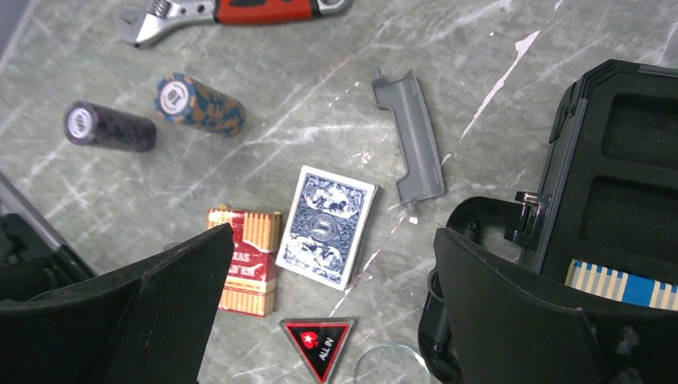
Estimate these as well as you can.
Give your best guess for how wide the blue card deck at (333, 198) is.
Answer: About 6.4 centimeters, judging by the image.
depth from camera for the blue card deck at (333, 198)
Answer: Looks like 28.8 centimeters.
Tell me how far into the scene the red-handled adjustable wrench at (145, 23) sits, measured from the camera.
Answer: The red-handled adjustable wrench at (145, 23) sits about 35.5 centimeters away.
